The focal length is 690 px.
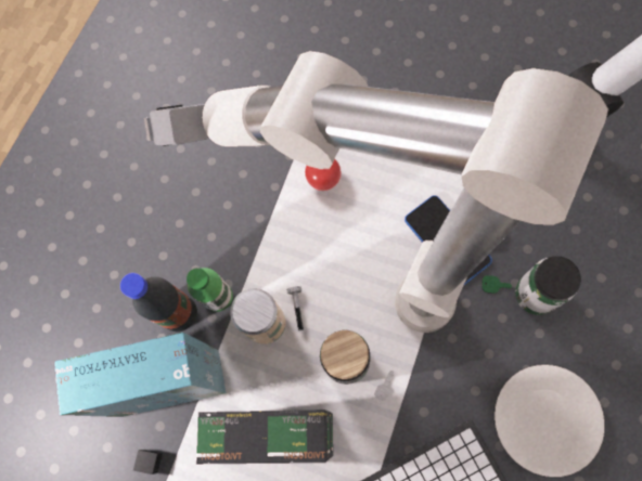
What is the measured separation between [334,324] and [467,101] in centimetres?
65.6

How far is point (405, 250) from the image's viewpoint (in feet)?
3.64

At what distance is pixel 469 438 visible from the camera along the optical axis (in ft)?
3.33

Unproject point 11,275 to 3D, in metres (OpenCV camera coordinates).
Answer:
(-0.506, 0.057, 1.139)

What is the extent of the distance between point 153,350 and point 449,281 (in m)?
0.38

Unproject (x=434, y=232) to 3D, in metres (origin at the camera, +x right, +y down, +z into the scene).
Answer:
(0.181, -0.013, 1.105)

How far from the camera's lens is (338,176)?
3.633 ft

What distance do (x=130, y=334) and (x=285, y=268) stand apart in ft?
0.87

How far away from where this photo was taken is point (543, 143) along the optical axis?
416 millimetres

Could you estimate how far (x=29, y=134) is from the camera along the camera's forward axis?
3.946ft

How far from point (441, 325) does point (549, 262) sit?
0.19 meters

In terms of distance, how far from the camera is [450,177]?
113.5 centimetres

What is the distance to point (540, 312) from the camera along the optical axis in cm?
104.0

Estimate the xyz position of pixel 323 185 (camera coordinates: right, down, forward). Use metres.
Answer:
(0.005, -0.088, 1.103)

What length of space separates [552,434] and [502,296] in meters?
0.21

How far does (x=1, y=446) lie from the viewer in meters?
1.07

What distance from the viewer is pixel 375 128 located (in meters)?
0.52
